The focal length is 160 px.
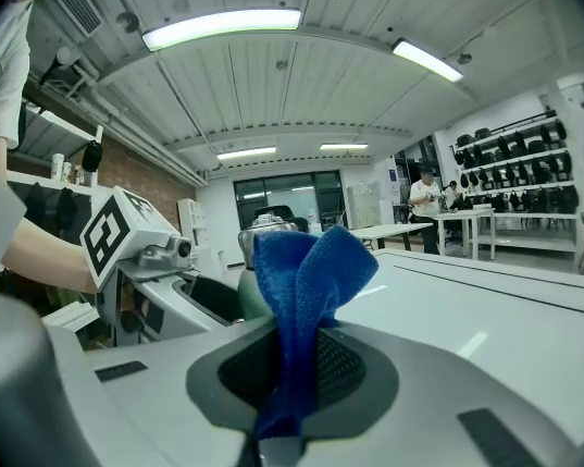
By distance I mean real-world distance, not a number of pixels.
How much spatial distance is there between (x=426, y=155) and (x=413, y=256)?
25.399 feet

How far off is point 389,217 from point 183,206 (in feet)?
18.40

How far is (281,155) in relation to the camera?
4.12m

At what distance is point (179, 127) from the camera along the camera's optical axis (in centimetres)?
219.9

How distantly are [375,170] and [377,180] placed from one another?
0.32 m

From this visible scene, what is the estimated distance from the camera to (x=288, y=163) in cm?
446.3

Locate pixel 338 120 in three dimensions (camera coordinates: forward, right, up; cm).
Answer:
(284.1, 91.7, 227.4)

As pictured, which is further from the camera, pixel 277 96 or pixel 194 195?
pixel 194 195

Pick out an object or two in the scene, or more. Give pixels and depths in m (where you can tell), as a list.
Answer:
- bottle (249, 298)
- cloth (300, 289): 0.093 m

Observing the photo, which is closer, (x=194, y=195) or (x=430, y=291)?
(x=430, y=291)

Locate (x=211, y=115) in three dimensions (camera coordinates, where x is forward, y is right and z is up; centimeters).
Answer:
(215.2, -129.0, 186.5)

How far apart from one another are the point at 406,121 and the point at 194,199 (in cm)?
563.6

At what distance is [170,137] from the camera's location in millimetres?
2357

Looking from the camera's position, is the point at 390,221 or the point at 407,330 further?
the point at 390,221

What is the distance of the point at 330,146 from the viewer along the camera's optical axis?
10.740ft

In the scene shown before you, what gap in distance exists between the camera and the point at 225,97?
1843 millimetres

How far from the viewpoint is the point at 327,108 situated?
2.44 meters

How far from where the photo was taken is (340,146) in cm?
329.8
